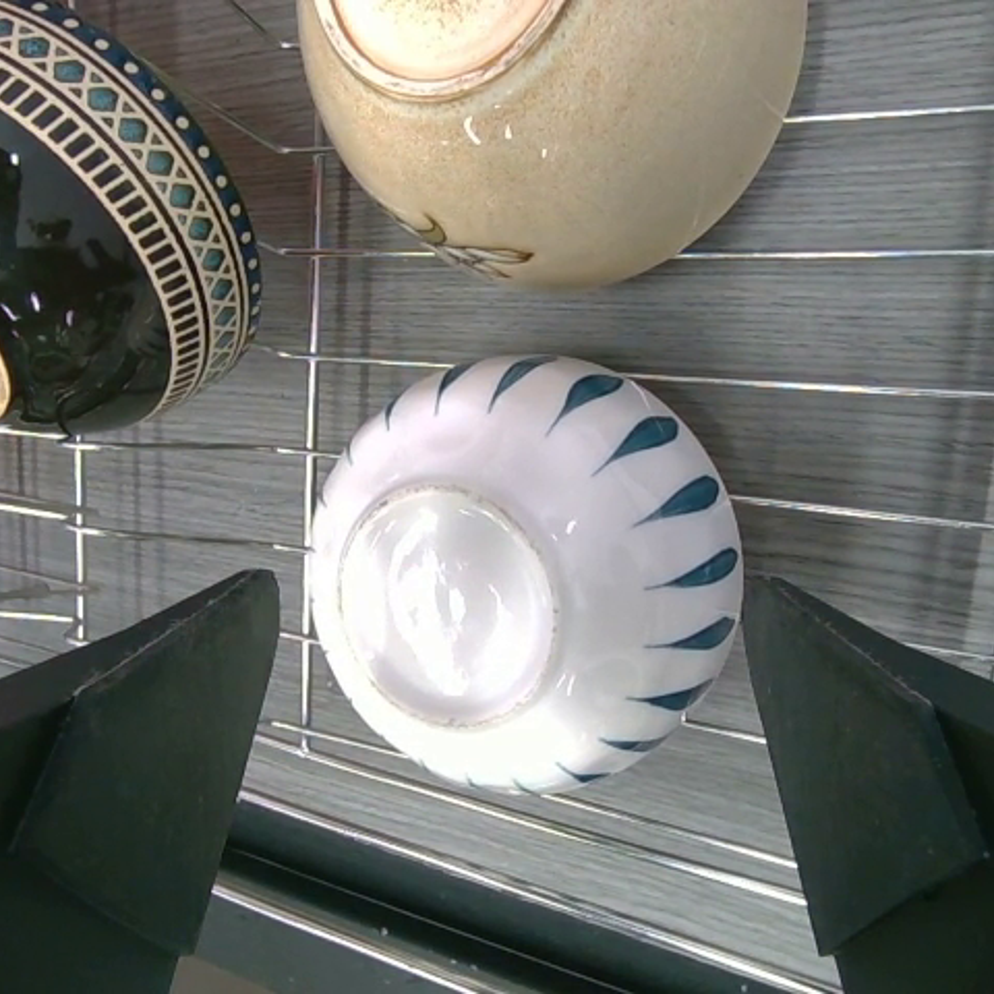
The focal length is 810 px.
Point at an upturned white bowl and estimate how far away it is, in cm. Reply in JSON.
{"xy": [518, 570], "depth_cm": 16.7}
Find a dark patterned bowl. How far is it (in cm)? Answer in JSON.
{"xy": [42, 228], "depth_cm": 17.2}
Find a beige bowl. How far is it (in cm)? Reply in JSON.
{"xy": [560, 125], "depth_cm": 15.4}
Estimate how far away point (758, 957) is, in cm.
23.7
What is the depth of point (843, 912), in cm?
10.5
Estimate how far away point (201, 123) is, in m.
0.287
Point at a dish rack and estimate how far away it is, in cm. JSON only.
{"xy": [891, 390], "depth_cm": 19.0}
